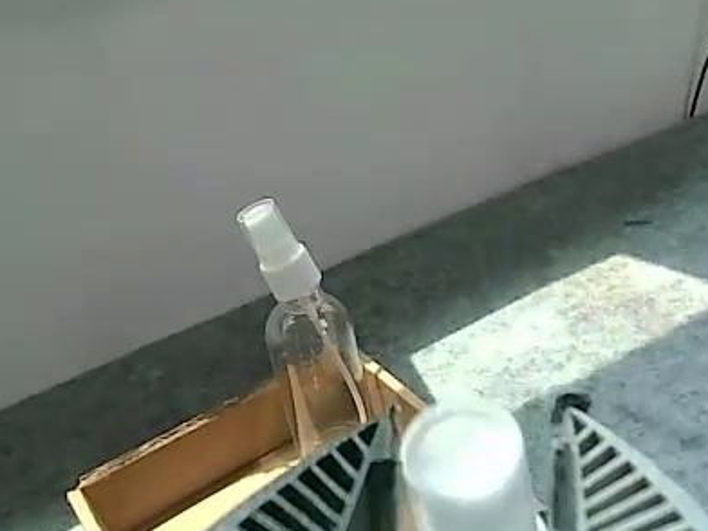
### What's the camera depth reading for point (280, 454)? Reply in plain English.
Depth: 42.7 centimetres.

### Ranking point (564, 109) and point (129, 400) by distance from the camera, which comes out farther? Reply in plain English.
Point (564, 109) is the farther one.

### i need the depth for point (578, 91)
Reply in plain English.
It's about 62.3 centimetres away.

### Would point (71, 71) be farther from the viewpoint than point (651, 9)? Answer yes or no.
no

